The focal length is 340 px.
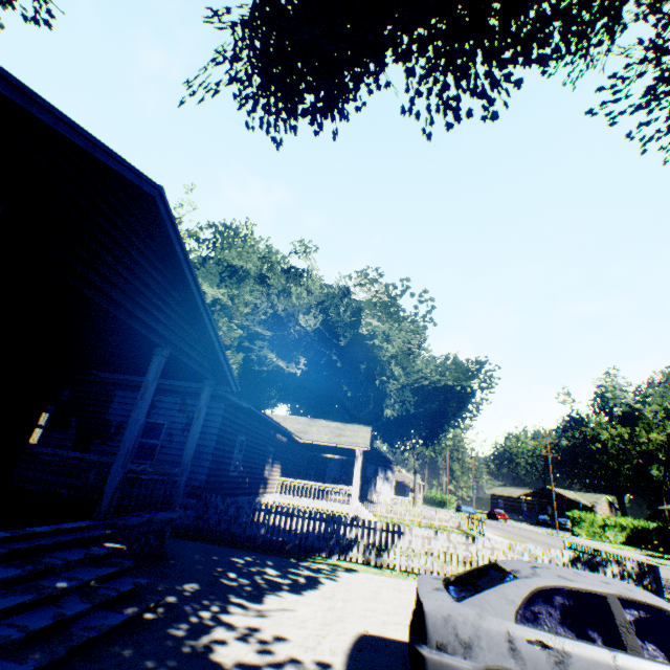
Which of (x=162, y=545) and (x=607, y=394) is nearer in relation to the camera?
(x=162, y=545)

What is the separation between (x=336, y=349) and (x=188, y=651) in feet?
81.3

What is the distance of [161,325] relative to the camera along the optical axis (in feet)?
24.0

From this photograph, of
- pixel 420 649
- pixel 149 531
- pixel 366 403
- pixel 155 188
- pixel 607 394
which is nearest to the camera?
pixel 420 649

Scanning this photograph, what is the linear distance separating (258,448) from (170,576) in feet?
33.4

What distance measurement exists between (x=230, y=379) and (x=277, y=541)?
579 cm

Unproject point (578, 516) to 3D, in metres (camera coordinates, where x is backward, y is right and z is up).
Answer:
(-40.28, 29.27, -21.84)

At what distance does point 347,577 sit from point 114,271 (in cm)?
921

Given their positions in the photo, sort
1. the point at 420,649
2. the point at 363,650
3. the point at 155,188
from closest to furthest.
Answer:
the point at 420,649
the point at 363,650
the point at 155,188

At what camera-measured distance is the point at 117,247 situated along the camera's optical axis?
5945 mm

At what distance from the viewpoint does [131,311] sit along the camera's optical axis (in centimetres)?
639

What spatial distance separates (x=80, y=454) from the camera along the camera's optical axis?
9.25 metres

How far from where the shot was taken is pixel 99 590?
16.1ft

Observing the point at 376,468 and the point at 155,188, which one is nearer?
the point at 155,188

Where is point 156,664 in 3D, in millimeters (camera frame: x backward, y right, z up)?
(-4051, -2158, -3981)

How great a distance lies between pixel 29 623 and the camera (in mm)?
3797

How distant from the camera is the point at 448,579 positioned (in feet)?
15.8

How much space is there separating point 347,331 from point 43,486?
2309 centimetres

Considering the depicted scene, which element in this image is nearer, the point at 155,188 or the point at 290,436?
the point at 155,188

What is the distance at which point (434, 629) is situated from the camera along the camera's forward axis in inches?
152

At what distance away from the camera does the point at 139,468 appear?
279 inches

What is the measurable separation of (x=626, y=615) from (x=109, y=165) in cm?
873

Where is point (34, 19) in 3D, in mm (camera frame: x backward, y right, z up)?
(-9977, -8963, 9400)
